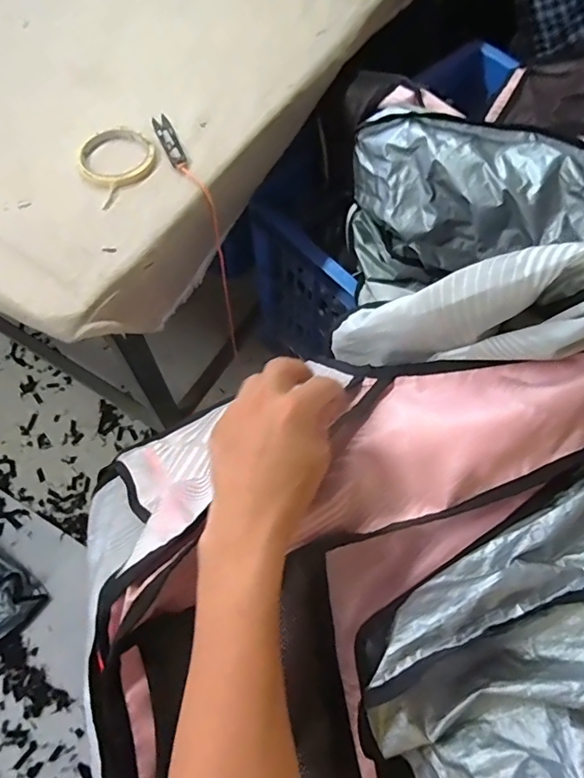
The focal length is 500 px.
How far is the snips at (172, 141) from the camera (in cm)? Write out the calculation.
Opposite edges: (160, 115), (186, 166)
Actual size ≈ 7.0 cm
Size in the image = √((186 - 160)² + (166 - 115)²) = 57 px
Distance from the camera = focal length · actual size / size in the image = 500 · 7.0 / 57 = 61.4 cm
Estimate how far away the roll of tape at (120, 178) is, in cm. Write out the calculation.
Opposite edges: (88, 182), (146, 136)
Actual size ≈ 8.7 cm
Size in the image = √((146 - 88)² + (182 - 136)²) = 74 px
Distance from the camera = focal length · actual size / size in the image = 500 · 8.7 / 74 = 58.8 cm
